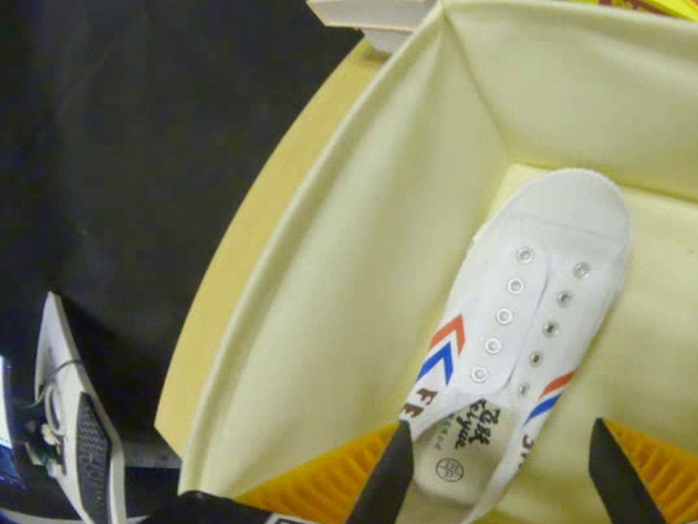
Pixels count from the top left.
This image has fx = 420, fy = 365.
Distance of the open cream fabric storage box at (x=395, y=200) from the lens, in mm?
176 mm.
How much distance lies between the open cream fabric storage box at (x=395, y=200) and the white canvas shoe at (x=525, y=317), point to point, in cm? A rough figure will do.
10 cm.
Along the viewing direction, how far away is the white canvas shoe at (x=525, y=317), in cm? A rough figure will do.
20 cm.
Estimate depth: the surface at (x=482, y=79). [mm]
178 mm.
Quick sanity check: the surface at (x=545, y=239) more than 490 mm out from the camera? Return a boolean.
False
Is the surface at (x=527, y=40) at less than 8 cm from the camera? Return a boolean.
False
